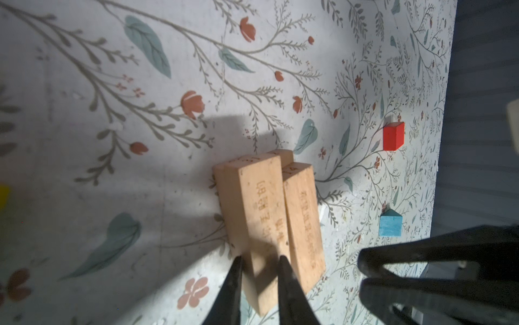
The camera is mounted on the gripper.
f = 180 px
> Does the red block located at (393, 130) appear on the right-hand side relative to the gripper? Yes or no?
Yes
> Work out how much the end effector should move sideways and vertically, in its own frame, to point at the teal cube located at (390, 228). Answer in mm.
right 191, down 110
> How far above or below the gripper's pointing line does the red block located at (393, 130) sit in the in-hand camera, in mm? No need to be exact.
up 18
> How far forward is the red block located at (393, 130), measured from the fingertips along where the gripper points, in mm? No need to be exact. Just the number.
162
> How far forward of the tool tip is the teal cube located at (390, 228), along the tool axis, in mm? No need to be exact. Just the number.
133
